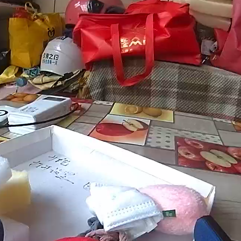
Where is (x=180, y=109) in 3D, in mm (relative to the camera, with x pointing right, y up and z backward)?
(191, 39, -715)

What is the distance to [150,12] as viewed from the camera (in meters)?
0.680

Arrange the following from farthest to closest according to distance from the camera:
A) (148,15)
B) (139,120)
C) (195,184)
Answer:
(148,15) > (139,120) > (195,184)

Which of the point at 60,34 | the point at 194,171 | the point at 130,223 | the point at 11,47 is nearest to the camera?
the point at 130,223

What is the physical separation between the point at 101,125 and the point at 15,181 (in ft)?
0.957

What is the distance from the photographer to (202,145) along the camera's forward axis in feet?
1.381

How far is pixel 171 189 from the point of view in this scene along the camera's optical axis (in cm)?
19.1

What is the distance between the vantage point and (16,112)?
40.3cm

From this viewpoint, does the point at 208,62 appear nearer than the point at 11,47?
Yes

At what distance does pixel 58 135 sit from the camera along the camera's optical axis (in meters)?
0.333

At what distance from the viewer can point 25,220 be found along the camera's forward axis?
19.7cm

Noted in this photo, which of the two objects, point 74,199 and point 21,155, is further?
point 21,155

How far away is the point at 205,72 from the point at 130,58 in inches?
9.31

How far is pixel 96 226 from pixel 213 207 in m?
0.153

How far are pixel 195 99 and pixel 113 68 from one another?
0.919ft

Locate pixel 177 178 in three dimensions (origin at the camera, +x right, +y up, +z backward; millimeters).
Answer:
(64, -62, -240)

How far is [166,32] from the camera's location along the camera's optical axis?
64.5 centimetres

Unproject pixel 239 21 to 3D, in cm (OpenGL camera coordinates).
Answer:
(37.1, 31.6, -59.1)

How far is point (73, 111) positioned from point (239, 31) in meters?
0.553

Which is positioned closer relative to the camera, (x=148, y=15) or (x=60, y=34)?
(x=148, y=15)

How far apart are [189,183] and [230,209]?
3.07 inches

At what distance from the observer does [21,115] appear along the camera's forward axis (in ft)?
1.304

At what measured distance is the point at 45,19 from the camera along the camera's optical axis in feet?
2.969
